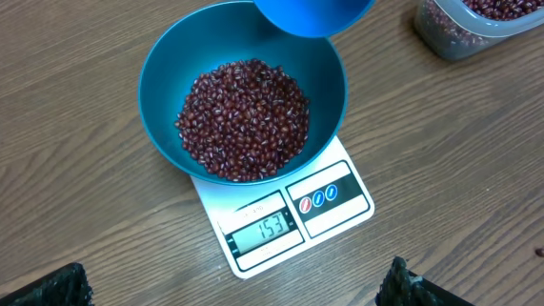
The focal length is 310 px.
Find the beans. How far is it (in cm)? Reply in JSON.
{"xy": [244, 119], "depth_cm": 29.4}
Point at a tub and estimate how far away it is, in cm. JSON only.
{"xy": [473, 27], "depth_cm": 29.9}
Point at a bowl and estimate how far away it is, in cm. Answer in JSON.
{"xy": [163, 86], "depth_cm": 28.1}
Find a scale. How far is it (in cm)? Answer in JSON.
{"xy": [320, 205], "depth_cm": 30.2}
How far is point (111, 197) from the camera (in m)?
0.328
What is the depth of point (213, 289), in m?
0.298
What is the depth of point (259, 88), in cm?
30.4
